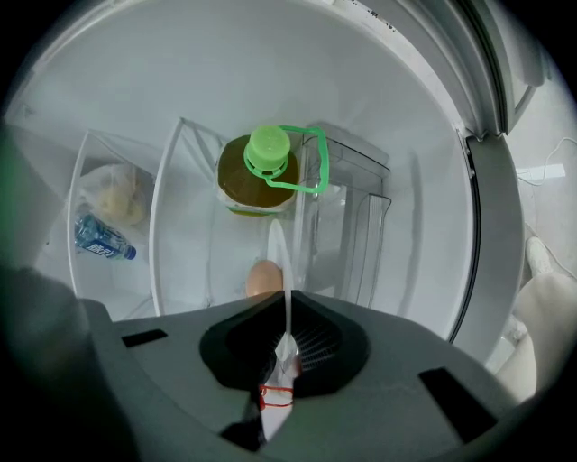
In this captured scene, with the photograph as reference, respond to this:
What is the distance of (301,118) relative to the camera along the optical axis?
135 millimetres

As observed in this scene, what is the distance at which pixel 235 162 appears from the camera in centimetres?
12.4

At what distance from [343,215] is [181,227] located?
0.448m

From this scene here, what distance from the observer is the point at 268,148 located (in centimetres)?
8.6

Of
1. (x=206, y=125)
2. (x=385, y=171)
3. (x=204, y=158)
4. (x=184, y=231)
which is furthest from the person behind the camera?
(x=184, y=231)

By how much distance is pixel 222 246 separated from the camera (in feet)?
1.306

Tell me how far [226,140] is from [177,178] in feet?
0.946

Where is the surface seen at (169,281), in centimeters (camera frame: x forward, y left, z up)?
(34.3, 38.8, -17.3)

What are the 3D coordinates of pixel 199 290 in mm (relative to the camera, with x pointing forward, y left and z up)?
(374, 291, -202)

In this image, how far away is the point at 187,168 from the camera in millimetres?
272

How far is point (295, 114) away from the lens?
0.129m

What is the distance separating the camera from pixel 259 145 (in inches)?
3.31

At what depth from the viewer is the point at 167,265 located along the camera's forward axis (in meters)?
0.342

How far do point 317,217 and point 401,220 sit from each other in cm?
13.6

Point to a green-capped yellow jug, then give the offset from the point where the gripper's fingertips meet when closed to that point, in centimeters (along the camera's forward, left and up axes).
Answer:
[261, 170], offset (0.1, 1.6, 10.0)

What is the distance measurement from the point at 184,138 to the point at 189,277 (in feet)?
1.292

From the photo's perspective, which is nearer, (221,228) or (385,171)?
(385,171)
